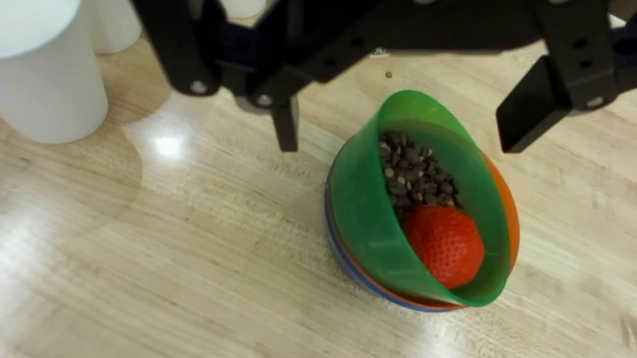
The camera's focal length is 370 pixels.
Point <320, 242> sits 233 millimeters from the camera.
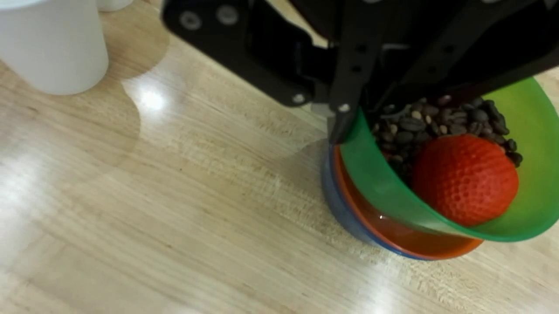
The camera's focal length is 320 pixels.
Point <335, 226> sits 232 millimeters from the camera.
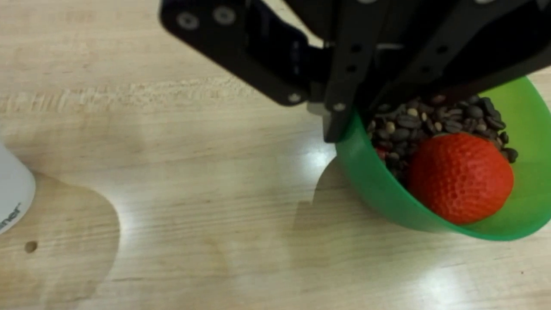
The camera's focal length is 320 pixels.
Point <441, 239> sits 200 millimeters from the camera.
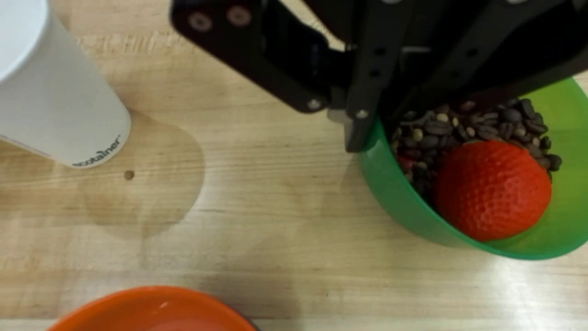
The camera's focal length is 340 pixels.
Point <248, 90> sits 243 millimeters from the camera.
